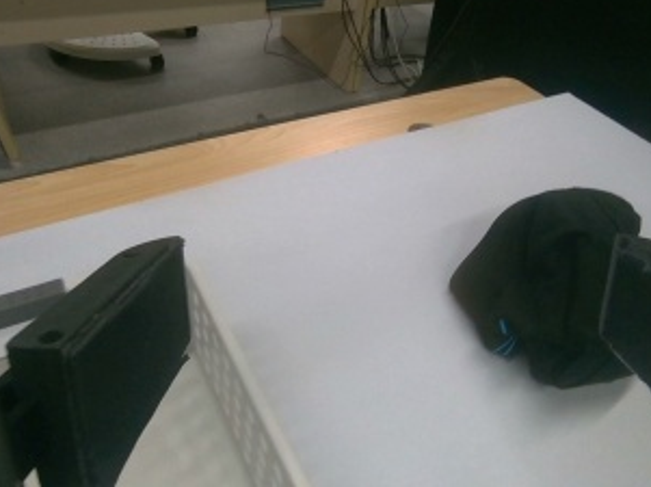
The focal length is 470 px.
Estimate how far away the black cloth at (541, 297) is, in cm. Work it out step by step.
Real span ≈ 13.5 cm
Edge pixels: (535, 379), (551, 192)
Apparent span = √((551 - 535)² + (379 - 192)²) = 188 px
Distance from the camera = focal length · real span / apparent span = 470 · 13.5 / 188 = 33.8 cm
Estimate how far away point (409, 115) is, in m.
0.608
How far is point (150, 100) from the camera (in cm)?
162.4
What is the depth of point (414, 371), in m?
0.323
